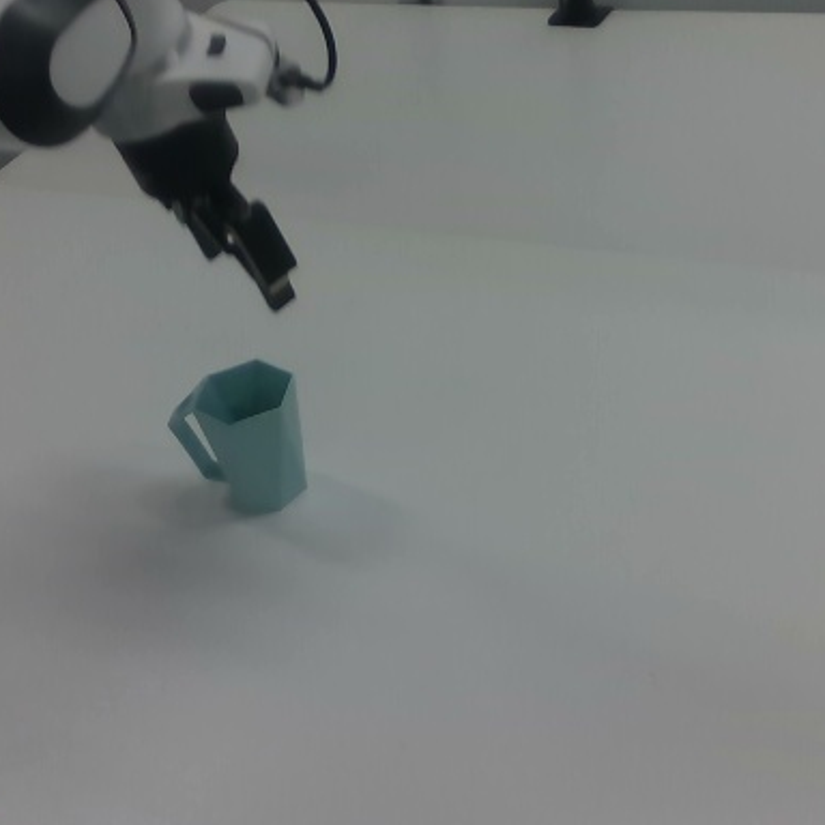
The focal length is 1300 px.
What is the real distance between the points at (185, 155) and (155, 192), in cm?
3.9
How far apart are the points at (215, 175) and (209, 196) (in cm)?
1.6
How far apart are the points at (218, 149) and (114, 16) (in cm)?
14.6
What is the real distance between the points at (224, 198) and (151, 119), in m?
0.088
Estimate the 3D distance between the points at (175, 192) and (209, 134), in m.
0.046
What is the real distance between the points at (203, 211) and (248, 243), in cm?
5.1
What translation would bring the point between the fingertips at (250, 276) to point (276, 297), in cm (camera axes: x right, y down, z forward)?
2.3, 1.6, -5.2
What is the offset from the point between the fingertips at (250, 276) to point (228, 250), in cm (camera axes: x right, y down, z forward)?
-0.7, -1.6, -7.6
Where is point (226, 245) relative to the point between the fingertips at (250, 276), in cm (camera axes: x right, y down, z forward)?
-0.8, -1.9, -7.6
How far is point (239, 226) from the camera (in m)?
0.853
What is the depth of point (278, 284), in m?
0.912
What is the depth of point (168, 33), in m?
0.791
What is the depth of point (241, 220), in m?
0.853
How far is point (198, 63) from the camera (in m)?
0.799
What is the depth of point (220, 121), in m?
0.857
